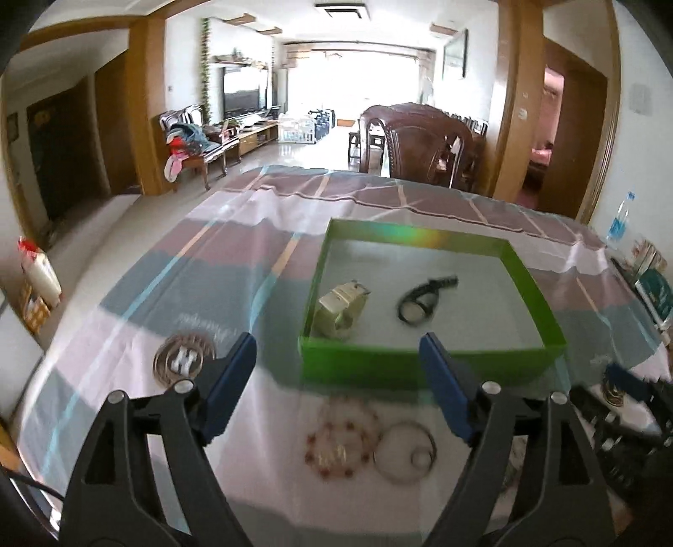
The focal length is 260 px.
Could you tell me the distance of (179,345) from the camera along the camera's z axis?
255 millimetres

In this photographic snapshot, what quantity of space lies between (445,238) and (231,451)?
0.368 metres

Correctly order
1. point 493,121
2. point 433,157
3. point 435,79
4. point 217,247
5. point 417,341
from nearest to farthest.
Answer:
point 417,341, point 217,247, point 433,157, point 493,121, point 435,79

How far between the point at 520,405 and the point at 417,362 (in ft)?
0.463

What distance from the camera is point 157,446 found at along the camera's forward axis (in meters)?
0.156

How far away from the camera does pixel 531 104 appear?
135.3 centimetres

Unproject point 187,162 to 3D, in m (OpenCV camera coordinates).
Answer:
(-1.679, -1.170, 2.383)

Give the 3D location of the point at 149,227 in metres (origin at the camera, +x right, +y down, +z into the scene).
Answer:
(-1.777, -0.378, 1.962)

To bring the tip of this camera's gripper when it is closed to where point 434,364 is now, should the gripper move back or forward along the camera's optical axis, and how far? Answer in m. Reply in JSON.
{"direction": "back", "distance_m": 0.036}

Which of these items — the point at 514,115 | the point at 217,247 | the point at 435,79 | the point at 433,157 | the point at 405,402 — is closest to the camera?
the point at 405,402

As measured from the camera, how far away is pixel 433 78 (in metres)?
4.185

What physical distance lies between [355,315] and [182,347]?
20.6 cm

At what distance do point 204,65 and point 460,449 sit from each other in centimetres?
428.3

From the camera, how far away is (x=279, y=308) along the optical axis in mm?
310

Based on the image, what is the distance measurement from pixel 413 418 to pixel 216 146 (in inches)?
129.84

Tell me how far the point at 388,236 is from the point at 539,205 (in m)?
3.510

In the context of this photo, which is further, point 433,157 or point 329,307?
point 433,157

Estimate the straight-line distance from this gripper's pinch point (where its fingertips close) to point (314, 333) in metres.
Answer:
0.118

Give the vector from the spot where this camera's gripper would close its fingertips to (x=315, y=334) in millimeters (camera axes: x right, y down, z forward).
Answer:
(-20, 30, 113)

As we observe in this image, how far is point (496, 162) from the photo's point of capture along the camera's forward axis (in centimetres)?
180.7

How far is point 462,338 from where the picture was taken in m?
0.280

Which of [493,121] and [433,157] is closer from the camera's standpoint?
[433,157]

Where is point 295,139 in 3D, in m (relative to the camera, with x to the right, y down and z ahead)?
(-0.768, -2.380, 4.385)

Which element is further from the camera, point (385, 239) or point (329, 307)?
point (385, 239)

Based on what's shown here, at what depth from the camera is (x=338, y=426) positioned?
0.665 feet

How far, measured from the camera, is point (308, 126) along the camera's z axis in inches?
166.24

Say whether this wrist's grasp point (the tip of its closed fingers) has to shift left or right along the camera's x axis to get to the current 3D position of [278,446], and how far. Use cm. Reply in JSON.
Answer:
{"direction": "left", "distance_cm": 5.1}
